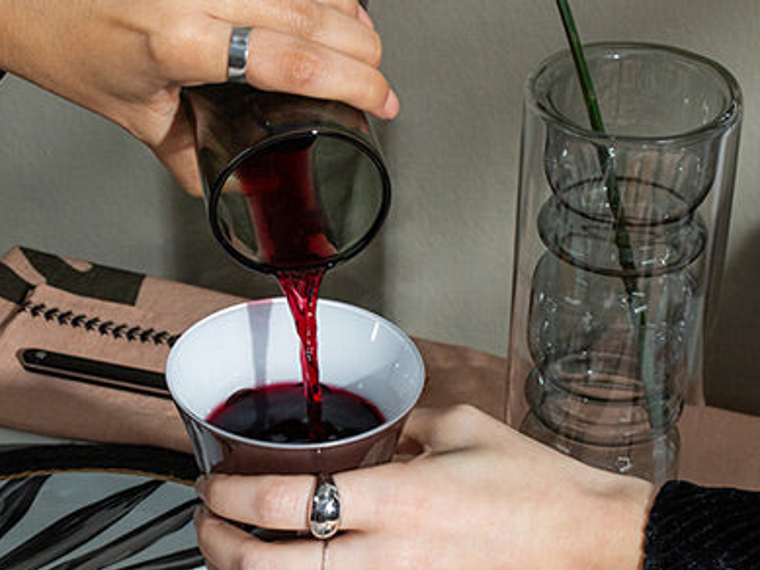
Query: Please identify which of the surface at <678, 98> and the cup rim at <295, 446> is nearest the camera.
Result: cup rim at <295, 446>
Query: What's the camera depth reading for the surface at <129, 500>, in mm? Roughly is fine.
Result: 823
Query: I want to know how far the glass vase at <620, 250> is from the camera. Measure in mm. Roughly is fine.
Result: 748
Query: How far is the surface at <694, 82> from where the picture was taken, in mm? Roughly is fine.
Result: 767
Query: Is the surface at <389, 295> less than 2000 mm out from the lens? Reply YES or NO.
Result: YES.
